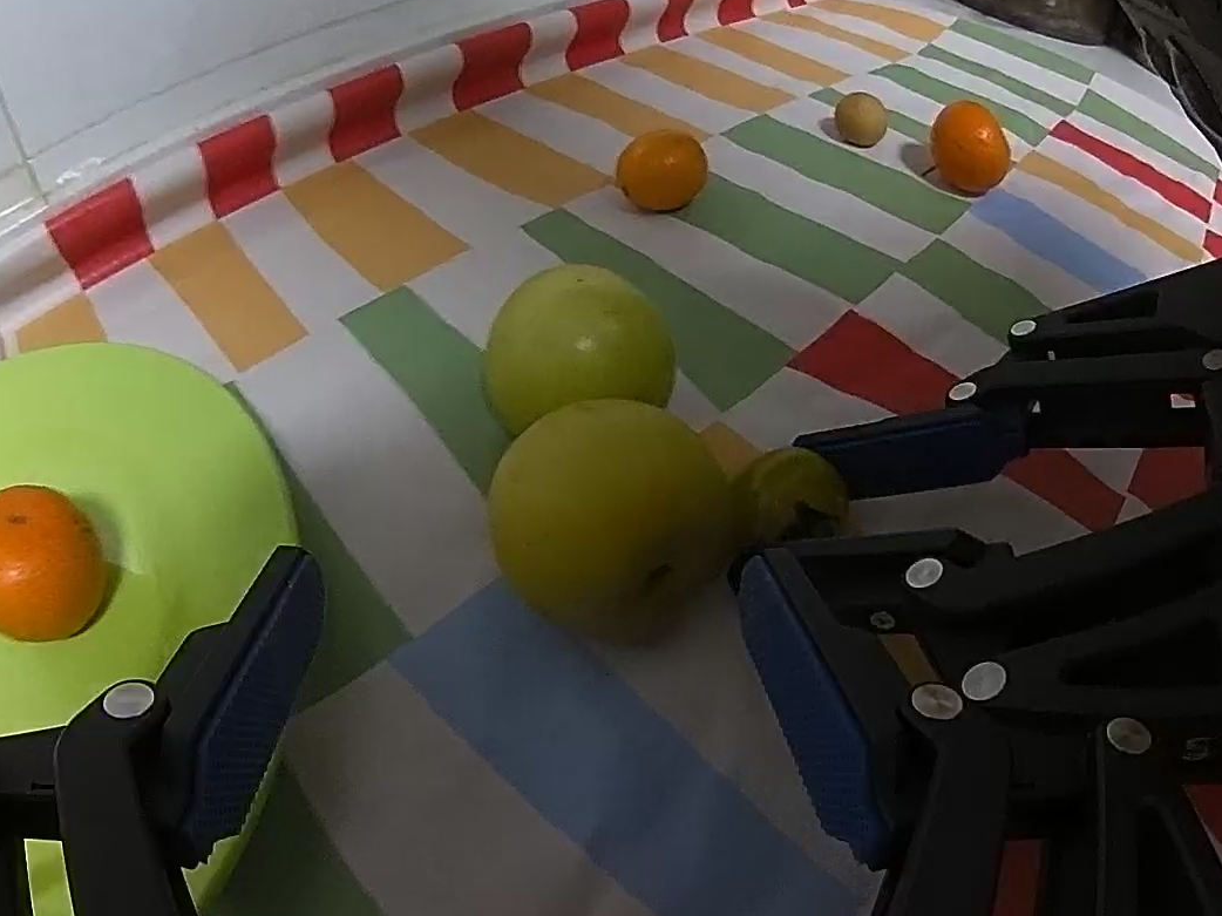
**Question:** Depth reading at the large green fruit at (608, 503) in centimetres?
**Answer:** about 13 cm

**Question:** Who is nearer to the camera, the green plate at (177, 476) or the smaller orange at (666, 164)?
**Answer:** the green plate

**Question:** Does a 10 cm opening suffice to grasp the large green fruit at (608, 503) across its width?
**Answer:** yes

**Question:** need distance the smaller orange at (666, 164) to the large green fruit at (608, 503)
I need it in centimetres.
**Answer:** about 17 cm

